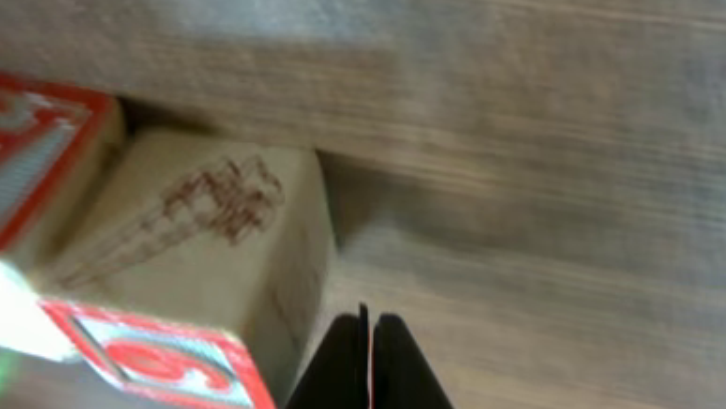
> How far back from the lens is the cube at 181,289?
Its depth is about 7.6 centimetres.
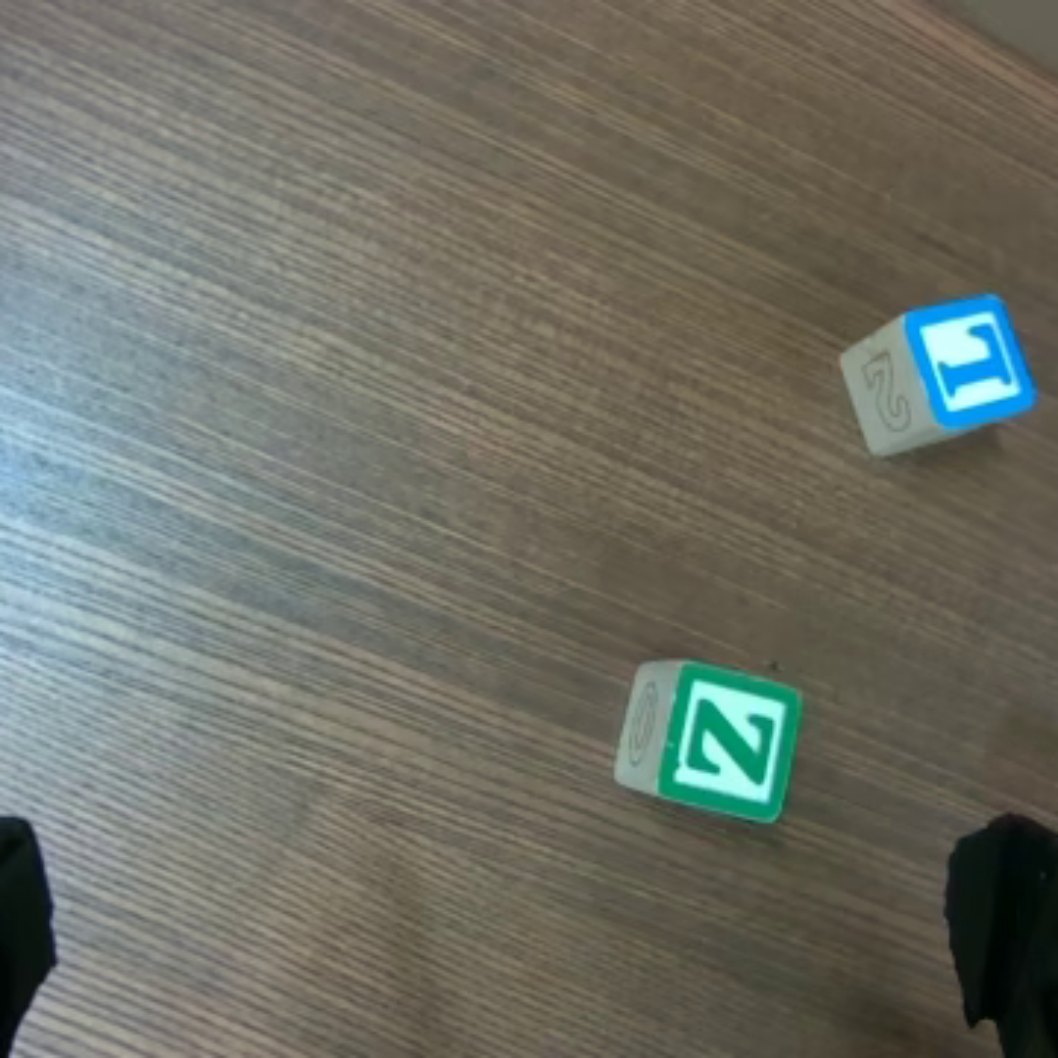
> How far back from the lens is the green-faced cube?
Its depth is about 20.8 centimetres.
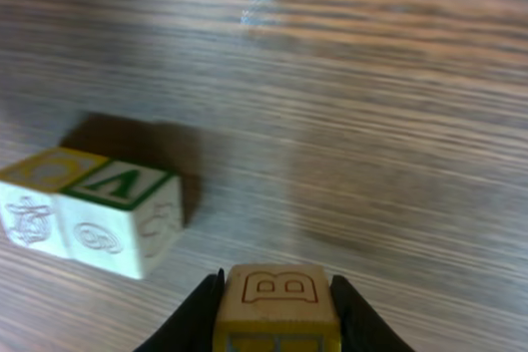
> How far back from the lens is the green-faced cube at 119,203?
Its depth is about 10.4 centimetres.
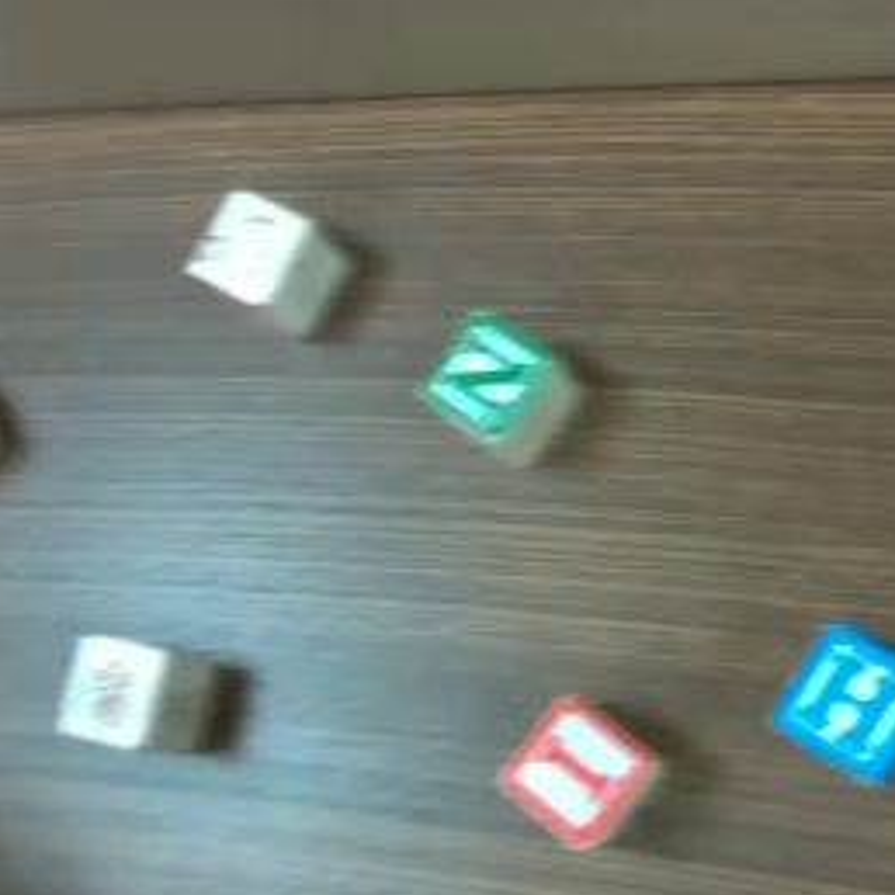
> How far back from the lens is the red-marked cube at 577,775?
Its depth is about 29.6 centimetres.
